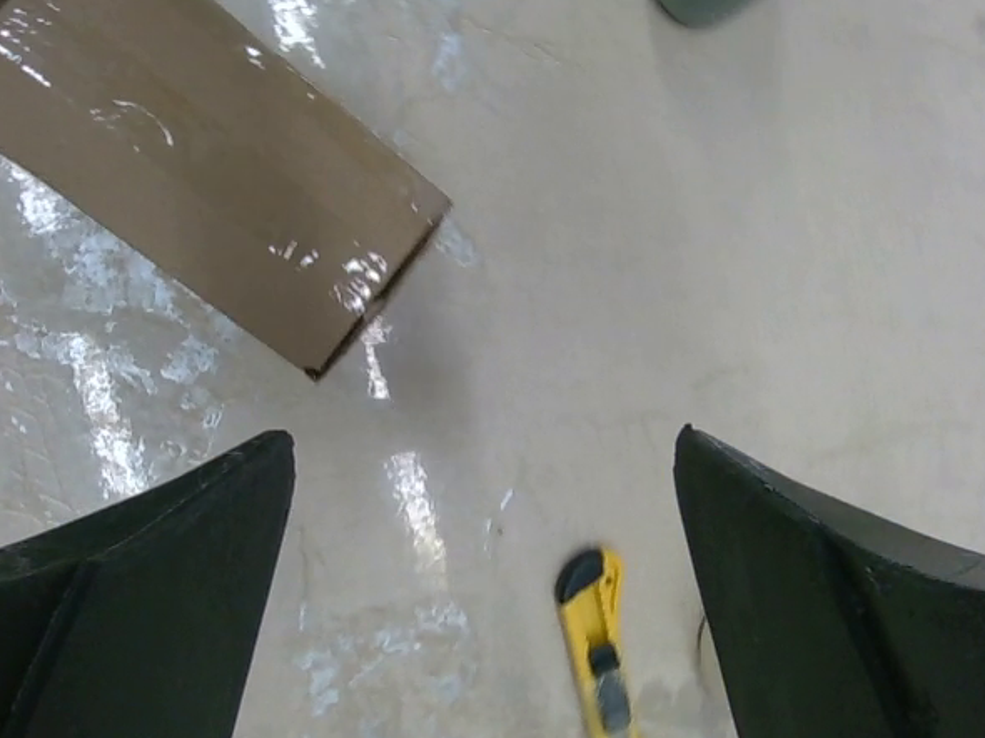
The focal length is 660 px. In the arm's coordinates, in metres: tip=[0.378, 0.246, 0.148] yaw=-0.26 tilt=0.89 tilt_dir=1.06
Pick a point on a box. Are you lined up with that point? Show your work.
Box: at (101, 70)
Spot straight below the gripper: (392, 401)
Offset right in the image ≈ -0.083 m
Offset up in the image ≈ 0.088 m
Image right, in the arm's axes = (cos(yaw), sin(yaw)) = (cos(-0.26), sin(-0.26)) = (0.966, -0.257)
Image up, in the arm's axes = (-sin(yaw), cos(yaw)) = (0.257, 0.966)
Move = offset right · image right + offset up · image up = -0.083 · (0.966, -0.257) + 0.088 · (0.257, 0.966) = (-0.058, 0.106) m
Goal = tip + move = (0.378, 0.246) + (-0.058, 0.106) = (0.320, 0.352) m
Length of the move = √((-0.058)² + 0.106²) = 0.121 m
Lined up (within 0.02 m)? 0.121 ≥ 0.02, so no
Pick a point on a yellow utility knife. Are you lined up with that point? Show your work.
Yellow utility knife: at (591, 580)
Spot straight below the gripper: (392, 401)
Offset right in the image ≈ 0.090 m
Offset up in the image ≈ -0.084 m
Image right, in the arm's axes = (cos(yaw), sin(yaw)) = (cos(-0.26), sin(-0.26)) = (0.966, -0.257)
Image up, in the arm's axes = (-sin(yaw), cos(yaw)) = (0.257, 0.966)
Move = offset right · image right + offset up · image up = 0.090 · (0.966, -0.257) + (-0.084) · (0.257, 0.966) = (0.065, -0.104) m
Goal = tip + move = (0.378, 0.246) + (0.065, -0.104) = (0.443, 0.142) m
Length of the move = √(0.065² + (-0.104)²) = 0.123 m
Lined up (within 0.02 m)? 0.123 ≥ 0.02, so no
